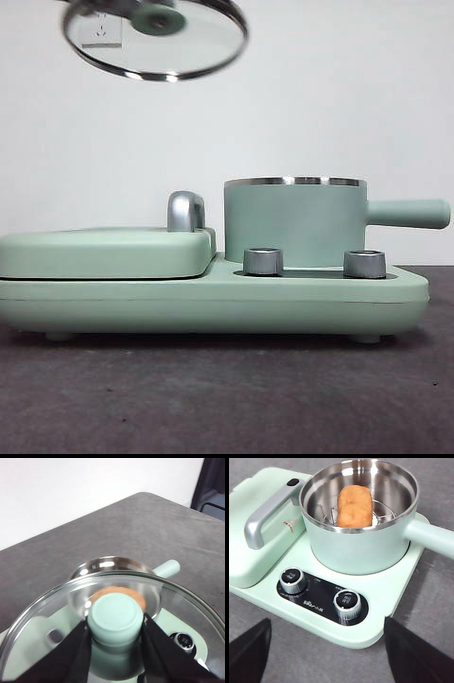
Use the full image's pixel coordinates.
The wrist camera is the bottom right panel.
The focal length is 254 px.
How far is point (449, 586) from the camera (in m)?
0.387
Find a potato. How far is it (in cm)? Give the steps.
Location: (354, 506)
Edge pixels: (338, 506), (372, 506)
Span in the image = 372 - 338 = 34 px
True span ~ 4.4 cm
Distance from the camera = focal length * true span / span in the image = 254 * 4.4 / 34 = 32.9 cm
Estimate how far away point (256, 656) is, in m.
0.102
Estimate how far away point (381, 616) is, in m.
0.309
